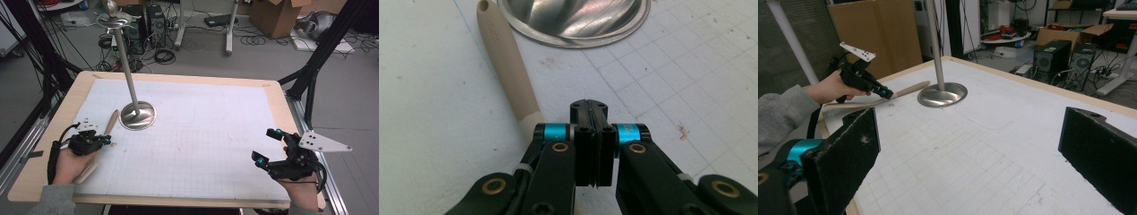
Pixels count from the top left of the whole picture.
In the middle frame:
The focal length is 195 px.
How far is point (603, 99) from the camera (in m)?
0.14
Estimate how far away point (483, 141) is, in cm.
12.3
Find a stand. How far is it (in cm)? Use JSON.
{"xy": [576, 22], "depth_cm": 16.5}
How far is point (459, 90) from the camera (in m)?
0.14
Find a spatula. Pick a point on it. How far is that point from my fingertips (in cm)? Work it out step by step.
Where the fingertips would meet: pixel (585, 120), depth ≈ 11.4 cm
Spatula: pixel (506, 71), depth ≈ 13.3 cm
Forward = object depth − fingertip depth = 13.3 − 11.4 = 1.9 cm
Right of the fingertips ≈ -5.2 cm
Down from the fingertips ≈ -3.2 cm
Straight-line distance = √(forward² + right² + down²) = √(1.9² + (-5.2)² + (-3.2)²) = 6.4 cm
